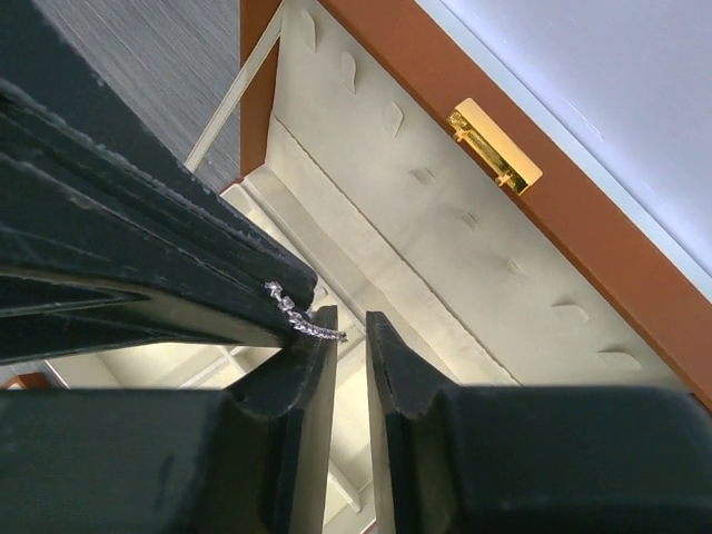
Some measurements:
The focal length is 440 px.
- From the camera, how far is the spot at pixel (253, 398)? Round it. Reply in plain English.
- From the viewpoint of this photo, the spot at pixel (253, 398) is 7 cm away.
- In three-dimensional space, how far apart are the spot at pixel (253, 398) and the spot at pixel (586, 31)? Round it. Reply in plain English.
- In the real scene, the spot at pixel (253, 398) and the spot at pixel (586, 31) are separated by 37 cm, point to point.
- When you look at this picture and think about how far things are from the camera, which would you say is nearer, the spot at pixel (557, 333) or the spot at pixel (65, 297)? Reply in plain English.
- Of the spot at pixel (65, 297) and the spot at pixel (557, 333), the one nearer the lens is the spot at pixel (65, 297).
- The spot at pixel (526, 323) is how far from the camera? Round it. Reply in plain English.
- In camera coordinates, the spot at pixel (526, 323) has a depth of 20 cm.
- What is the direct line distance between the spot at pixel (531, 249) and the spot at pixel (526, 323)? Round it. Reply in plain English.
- In the real scene, the spot at pixel (531, 249) and the spot at pixel (526, 323) are separated by 5 cm, point to point.
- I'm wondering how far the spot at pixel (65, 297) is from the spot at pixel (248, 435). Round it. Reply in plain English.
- The direct distance between the spot at pixel (248, 435) and the spot at pixel (65, 297) works out to 5 cm.
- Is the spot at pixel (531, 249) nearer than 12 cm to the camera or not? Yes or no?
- No
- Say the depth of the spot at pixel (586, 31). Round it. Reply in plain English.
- The camera sees the spot at pixel (586, 31) at a depth of 32 cm.
